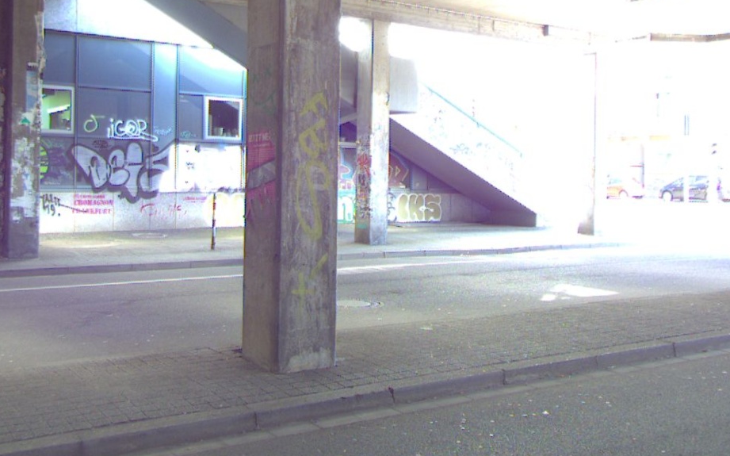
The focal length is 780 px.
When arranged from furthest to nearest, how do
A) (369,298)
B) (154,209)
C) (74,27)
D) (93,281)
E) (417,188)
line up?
(417,188)
(154,209)
(74,27)
(93,281)
(369,298)

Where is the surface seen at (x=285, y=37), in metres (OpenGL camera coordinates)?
(-0.54, 1.23, -5.16)

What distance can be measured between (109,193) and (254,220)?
12.1 meters

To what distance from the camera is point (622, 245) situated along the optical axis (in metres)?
16.9

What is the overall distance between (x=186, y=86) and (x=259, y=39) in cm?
1261

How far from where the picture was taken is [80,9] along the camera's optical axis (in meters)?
15.5

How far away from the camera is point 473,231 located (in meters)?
18.2

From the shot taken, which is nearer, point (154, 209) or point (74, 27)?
point (74, 27)

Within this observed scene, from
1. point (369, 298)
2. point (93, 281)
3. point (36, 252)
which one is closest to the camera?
point (369, 298)

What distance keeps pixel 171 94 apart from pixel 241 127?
12266mm

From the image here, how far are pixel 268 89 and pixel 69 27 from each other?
39.7 ft

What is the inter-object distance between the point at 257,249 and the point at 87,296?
13.2 ft

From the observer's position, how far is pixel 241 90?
5.42 m

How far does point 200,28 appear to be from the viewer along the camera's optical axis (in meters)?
15.4

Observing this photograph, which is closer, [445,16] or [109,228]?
[109,228]

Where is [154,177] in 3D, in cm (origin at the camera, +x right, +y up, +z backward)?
(-469, 108, -1694)

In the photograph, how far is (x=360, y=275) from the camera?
35.8ft

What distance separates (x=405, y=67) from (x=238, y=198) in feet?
40.3

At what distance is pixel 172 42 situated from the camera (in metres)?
17.0

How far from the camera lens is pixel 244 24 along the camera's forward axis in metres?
5.34

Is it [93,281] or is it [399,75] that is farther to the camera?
[399,75]

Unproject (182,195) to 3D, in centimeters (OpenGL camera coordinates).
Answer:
(-416, 70, -1743)

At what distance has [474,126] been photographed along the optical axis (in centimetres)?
2029
